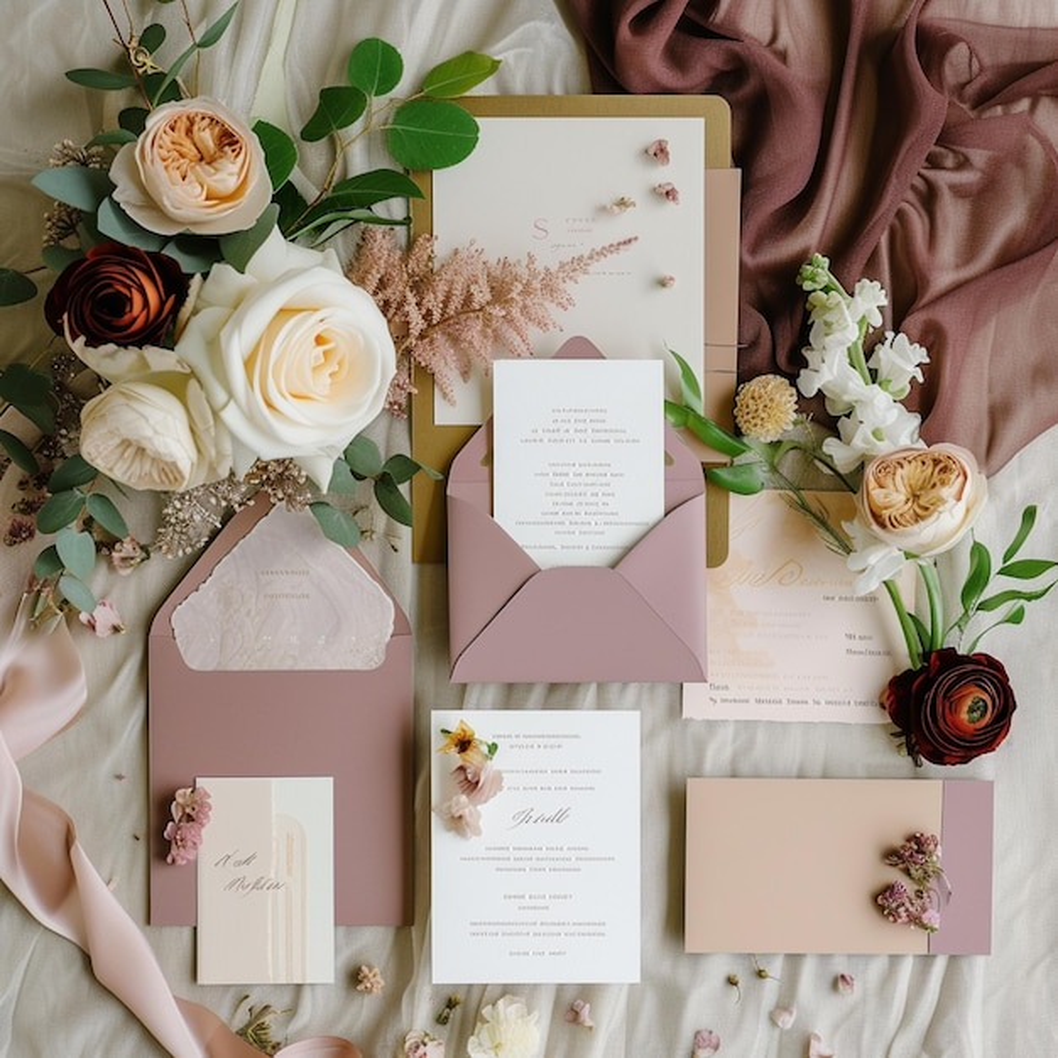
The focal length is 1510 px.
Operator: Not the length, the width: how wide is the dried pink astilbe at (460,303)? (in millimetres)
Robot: 81
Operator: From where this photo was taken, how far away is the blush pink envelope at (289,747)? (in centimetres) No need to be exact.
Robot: 84
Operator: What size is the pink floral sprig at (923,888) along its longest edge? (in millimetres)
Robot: 52
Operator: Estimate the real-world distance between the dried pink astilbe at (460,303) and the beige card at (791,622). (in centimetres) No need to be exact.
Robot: 26
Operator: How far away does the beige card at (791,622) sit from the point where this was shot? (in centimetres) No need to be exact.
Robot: 85
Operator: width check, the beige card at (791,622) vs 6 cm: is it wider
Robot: Yes.
